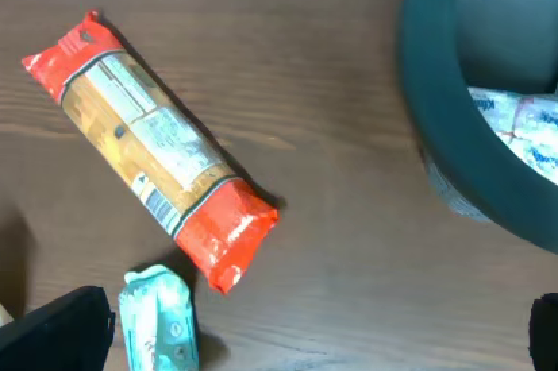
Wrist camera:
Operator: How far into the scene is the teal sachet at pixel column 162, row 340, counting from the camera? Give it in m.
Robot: 0.35 m
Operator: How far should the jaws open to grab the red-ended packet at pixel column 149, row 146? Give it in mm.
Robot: 88 mm
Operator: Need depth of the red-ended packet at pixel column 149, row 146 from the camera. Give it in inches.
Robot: 15 in
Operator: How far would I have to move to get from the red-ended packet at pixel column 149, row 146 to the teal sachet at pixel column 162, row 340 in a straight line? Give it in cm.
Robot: 17 cm
